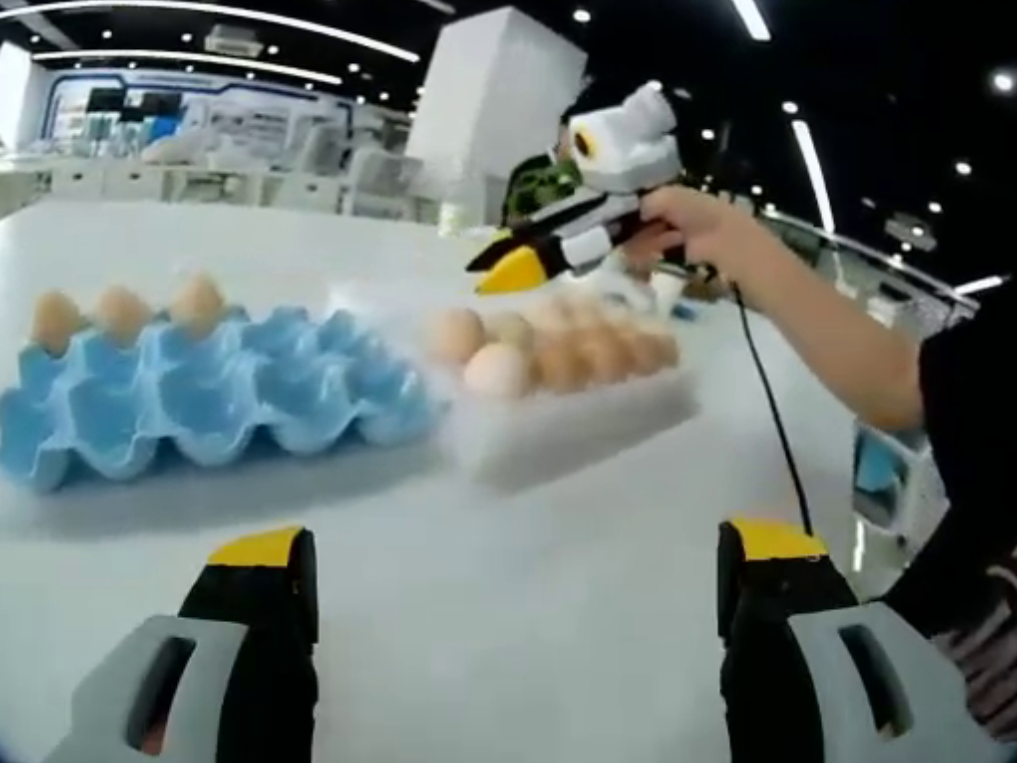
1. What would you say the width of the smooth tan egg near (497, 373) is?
3.6 cm.
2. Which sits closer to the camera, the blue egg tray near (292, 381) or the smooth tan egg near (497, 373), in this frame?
The blue egg tray.
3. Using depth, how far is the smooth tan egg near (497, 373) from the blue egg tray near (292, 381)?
11.0 cm.
